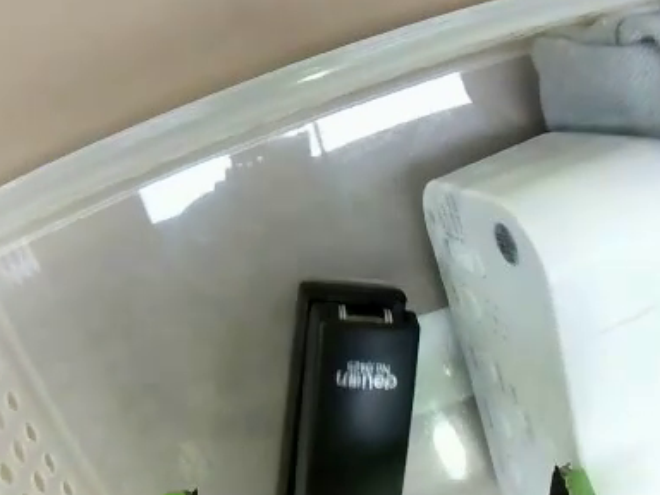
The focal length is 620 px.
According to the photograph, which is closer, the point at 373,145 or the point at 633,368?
the point at 633,368

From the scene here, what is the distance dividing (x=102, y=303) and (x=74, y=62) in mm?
73

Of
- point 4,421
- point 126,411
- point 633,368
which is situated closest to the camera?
point 633,368

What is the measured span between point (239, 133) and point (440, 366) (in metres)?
0.100

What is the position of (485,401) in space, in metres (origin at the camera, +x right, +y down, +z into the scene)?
(0.051, 0.049, 0.194)

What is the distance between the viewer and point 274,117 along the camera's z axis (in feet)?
0.586

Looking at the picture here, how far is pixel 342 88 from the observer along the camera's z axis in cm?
18.0

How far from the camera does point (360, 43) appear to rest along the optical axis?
178 millimetres

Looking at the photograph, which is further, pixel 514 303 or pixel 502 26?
pixel 502 26

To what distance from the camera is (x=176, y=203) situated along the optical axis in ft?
0.591

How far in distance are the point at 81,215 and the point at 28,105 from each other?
38mm

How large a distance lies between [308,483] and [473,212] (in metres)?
0.079

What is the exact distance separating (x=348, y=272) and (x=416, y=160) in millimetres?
40

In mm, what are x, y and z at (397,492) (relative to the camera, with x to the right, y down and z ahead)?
(18, 64, 153)

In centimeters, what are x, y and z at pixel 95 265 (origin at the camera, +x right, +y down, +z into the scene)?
(-7.1, 0.4, 18.0)

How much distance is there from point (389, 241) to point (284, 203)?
35mm

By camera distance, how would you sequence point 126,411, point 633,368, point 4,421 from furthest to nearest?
point 126,411 → point 4,421 → point 633,368

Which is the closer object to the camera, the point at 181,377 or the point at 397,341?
the point at 397,341

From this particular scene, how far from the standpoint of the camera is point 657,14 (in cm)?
12.0

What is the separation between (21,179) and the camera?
0.171m

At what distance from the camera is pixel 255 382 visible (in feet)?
0.642

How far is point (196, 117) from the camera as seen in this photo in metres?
0.176

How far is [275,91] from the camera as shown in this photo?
0.583 feet
